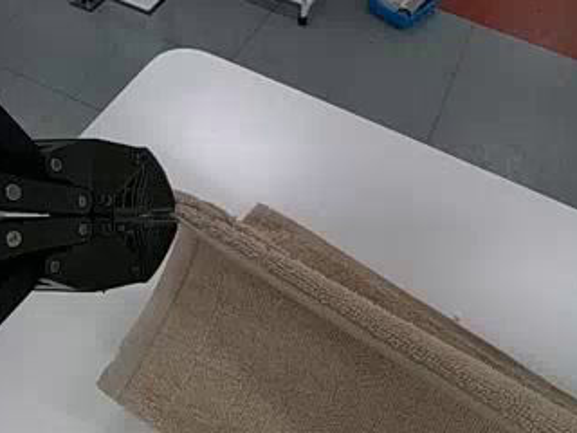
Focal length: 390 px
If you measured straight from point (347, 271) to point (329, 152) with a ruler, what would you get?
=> 109 mm
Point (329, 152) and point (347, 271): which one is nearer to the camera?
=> point (347, 271)
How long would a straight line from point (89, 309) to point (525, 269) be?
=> 325 mm
